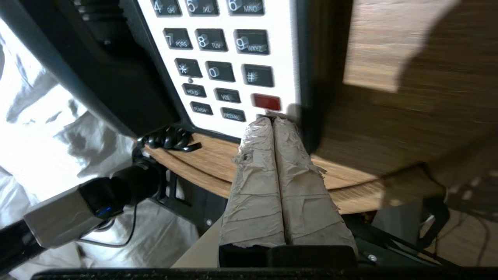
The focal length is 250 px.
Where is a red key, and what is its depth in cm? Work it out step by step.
Location: (266, 102)
Edge pixels: (252, 100), (280, 104)
Size in the image = √((280 - 252)² + (104 - 100)²) = 28 px
Physical size ≈ 1.4 cm
Distance = focal length × physical size / size in the image = 250 × 1.4 / 28 = 12.5 cm
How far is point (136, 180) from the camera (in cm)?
54.6
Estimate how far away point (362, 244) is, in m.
0.400
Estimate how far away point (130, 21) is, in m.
0.124
